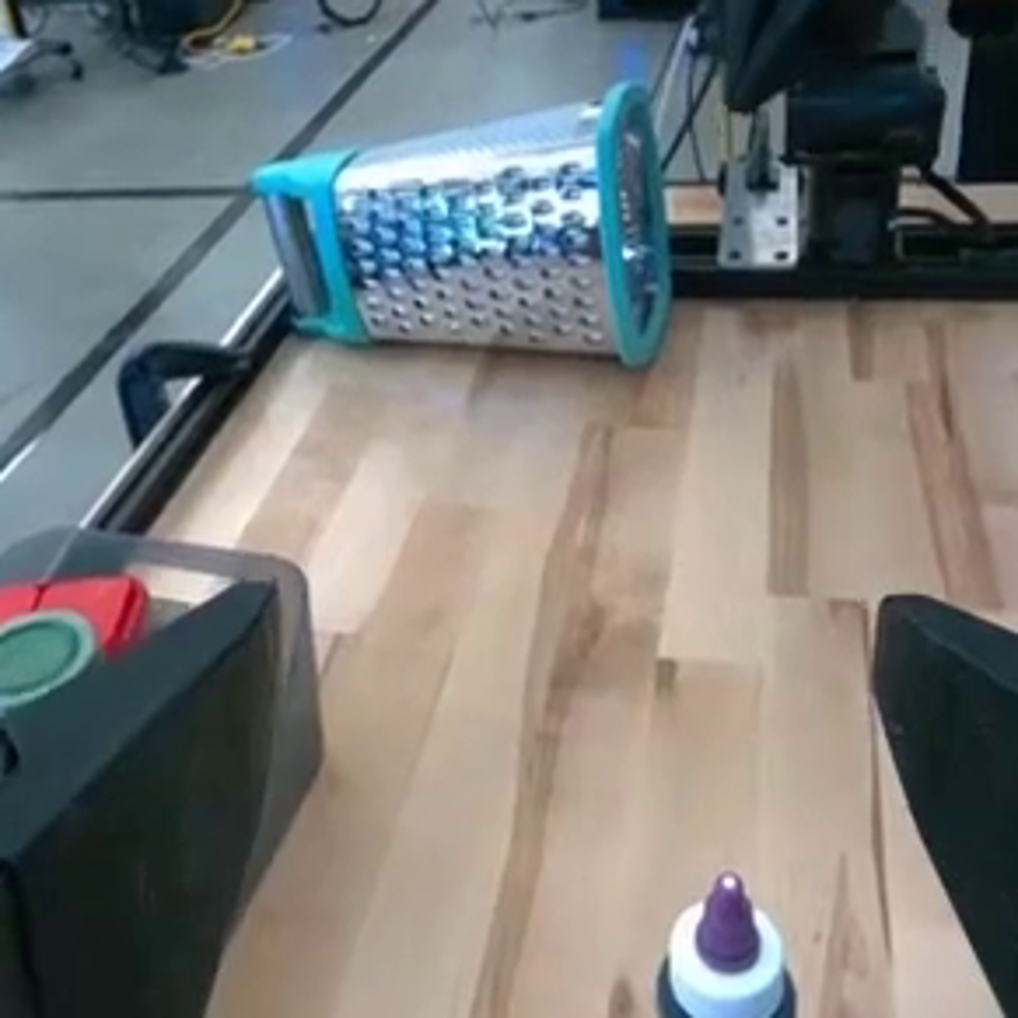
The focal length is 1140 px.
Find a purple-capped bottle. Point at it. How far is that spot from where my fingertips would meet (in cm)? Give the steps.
Where the fingertips would meet: at (583, 637), depth: about 11.0 cm
Purple-capped bottle: at (722, 981), depth: about 26.6 cm
Forward = object depth - fingertip depth = 26.6 - 11.0 = 15.6 cm
Right of the fingertips: about 4.7 cm
Down from the fingertips: about 10.9 cm
Straight-line distance = sqrt(forward^2 + right^2 + down^2) = sqrt(15.6^2 + 4.7^2 + 10.9^2) = 19.6 cm
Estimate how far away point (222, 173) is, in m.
3.380
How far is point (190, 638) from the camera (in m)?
0.092
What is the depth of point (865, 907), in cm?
38.3
